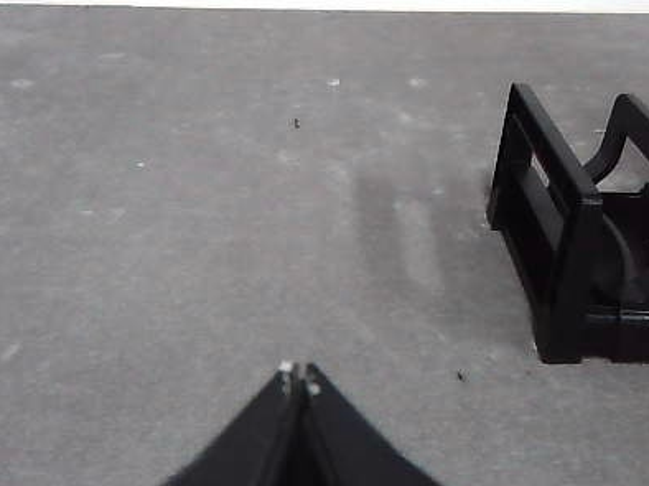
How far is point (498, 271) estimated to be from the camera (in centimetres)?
36.9

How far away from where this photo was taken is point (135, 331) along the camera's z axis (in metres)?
0.32

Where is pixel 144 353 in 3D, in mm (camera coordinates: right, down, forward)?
(-75, 46, 308)

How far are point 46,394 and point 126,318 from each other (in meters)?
0.05

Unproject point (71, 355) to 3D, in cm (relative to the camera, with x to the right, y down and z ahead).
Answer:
(-10.4, 4.6, 30.6)

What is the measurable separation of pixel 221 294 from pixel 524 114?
0.17 metres

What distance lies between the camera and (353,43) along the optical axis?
0.66 meters

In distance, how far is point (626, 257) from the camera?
0.34 m

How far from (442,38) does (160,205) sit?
0.37 m

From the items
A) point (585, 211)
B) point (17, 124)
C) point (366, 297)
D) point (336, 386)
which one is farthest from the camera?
point (17, 124)

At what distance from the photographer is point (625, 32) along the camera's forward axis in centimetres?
70.5

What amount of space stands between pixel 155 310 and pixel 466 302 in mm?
142

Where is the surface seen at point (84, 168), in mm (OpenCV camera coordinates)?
(-143, -44, 443)

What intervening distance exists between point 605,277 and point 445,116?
0.765ft

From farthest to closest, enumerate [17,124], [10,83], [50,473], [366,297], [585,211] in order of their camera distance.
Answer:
[10,83]
[17,124]
[366,297]
[585,211]
[50,473]

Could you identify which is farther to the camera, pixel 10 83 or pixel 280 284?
pixel 10 83

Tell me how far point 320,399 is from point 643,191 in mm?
334

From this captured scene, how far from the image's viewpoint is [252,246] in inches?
14.90

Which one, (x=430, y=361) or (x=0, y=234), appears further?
(x=0, y=234)

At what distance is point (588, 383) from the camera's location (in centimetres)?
30.6

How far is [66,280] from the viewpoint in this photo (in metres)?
0.35

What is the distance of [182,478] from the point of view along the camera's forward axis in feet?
0.29

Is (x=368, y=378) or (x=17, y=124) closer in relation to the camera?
(x=368, y=378)
